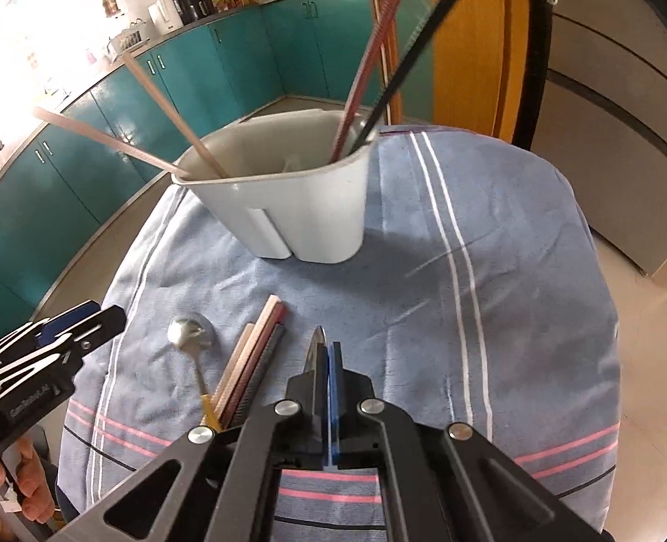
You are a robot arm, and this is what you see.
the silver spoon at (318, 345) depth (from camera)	12 cm
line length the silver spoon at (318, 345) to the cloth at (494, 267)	16 cm
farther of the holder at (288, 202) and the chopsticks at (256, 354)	The chopsticks
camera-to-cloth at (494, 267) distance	19 cm
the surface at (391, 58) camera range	48 cm
